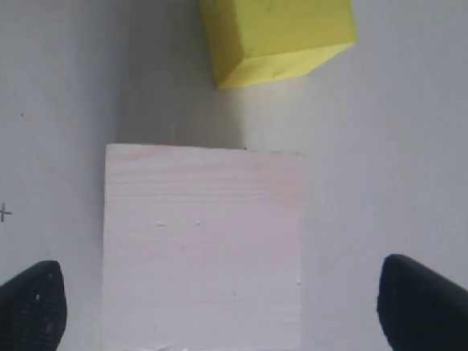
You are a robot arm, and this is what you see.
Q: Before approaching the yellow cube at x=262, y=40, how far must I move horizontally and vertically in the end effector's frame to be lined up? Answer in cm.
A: 2.0 cm right, then 6.8 cm up
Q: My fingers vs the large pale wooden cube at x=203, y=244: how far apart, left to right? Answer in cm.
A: 0.7 cm left
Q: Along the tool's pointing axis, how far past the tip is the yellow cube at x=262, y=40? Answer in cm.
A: 9.5 cm
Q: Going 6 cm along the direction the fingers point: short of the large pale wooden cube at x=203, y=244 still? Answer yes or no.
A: No
